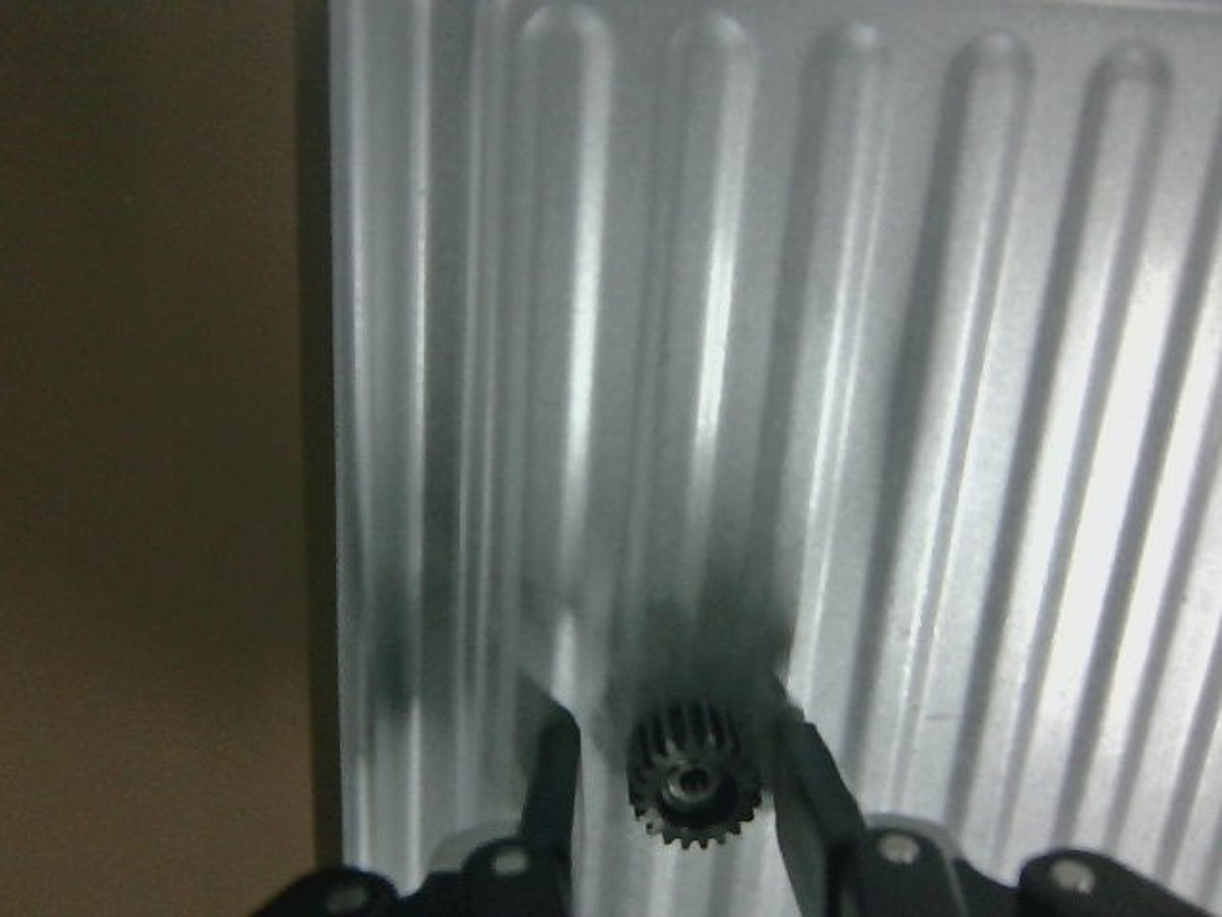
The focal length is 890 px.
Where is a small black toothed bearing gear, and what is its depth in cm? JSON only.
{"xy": [694, 778], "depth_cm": 14.6}
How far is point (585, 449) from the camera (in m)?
0.140
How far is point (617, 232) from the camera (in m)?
0.132
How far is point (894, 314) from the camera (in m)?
0.135
